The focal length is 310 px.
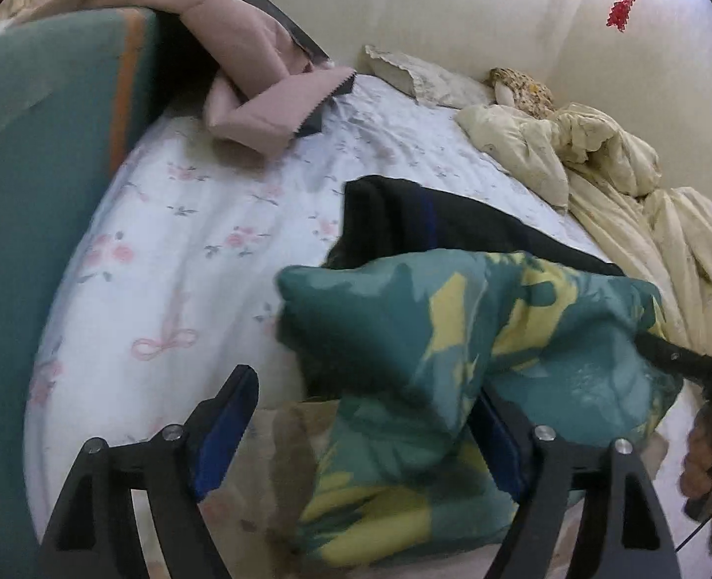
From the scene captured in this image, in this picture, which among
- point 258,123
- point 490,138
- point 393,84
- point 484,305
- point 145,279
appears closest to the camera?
point 484,305

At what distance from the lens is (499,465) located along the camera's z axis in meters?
0.067

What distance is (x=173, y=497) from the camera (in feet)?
0.146

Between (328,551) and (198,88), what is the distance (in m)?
0.598

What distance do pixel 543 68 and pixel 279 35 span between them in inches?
52.31

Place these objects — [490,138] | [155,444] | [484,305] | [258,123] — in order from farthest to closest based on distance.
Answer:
[490,138] → [258,123] → [484,305] → [155,444]

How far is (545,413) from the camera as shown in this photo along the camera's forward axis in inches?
3.42

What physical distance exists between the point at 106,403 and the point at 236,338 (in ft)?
0.305

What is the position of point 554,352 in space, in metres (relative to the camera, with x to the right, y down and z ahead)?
(0.079, 0.025, 0.100)

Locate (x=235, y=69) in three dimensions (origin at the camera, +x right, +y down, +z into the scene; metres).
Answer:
(-0.143, -0.264, 0.274)

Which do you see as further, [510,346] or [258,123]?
[258,123]

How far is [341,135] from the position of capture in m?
0.449

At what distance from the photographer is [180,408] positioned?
13.8 centimetres

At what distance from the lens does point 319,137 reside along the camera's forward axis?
1.382 feet

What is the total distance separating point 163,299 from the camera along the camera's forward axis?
174 mm

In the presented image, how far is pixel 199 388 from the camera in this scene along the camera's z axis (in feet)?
0.493

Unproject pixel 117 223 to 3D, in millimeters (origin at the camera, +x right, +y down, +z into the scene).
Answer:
(-195, -54, 189)

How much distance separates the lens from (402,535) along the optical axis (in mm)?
69

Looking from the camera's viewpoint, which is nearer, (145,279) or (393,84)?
(145,279)

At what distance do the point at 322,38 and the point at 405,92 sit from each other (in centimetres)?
35.7

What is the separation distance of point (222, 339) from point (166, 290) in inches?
2.23

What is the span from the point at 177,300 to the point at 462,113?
0.801 metres

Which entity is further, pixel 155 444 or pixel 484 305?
pixel 484 305
